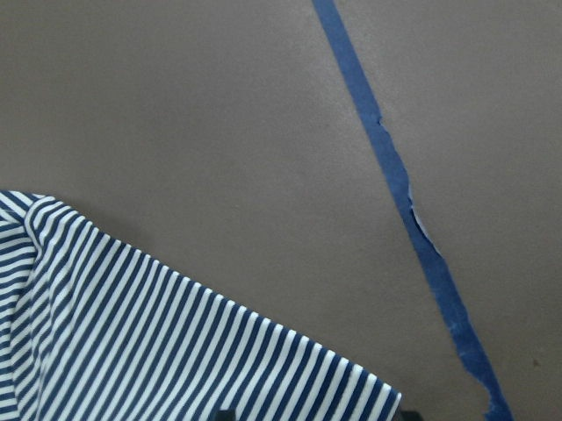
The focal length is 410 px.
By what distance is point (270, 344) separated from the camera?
0.180 meters

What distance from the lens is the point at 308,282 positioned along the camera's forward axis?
18.7 centimetres

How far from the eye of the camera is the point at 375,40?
8.04 inches

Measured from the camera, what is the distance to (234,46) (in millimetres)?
221

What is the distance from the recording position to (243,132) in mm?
209

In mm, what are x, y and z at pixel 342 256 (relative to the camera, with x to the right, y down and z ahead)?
(28, 22, 186)

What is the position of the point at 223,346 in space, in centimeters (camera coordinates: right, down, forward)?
(-2.7, 6.3, 18.5)

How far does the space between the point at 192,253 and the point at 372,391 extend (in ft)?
0.338

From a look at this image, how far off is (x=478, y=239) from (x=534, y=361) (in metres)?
0.053

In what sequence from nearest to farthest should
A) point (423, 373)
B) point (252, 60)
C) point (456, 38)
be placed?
point (423, 373) → point (456, 38) → point (252, 60)

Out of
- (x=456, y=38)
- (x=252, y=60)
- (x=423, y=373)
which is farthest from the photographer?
(x=252, y=60)

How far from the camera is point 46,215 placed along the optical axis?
0.203 meters

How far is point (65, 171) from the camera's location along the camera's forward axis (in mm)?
227

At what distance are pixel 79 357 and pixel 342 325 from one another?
0.125m

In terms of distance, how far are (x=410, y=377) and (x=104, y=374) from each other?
0.139 m

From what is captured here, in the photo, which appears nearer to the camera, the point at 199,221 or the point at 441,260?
the point at 441,260

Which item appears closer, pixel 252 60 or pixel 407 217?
pixel 407 217

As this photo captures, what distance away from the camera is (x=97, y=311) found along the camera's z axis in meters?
0.197

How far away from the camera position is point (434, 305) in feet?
0.570

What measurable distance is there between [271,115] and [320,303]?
0.316ft

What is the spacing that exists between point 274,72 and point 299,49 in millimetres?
18

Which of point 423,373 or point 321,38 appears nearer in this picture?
point 423,373

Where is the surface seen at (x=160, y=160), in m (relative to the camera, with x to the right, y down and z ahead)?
(-0.065, -0.026, 0.216)
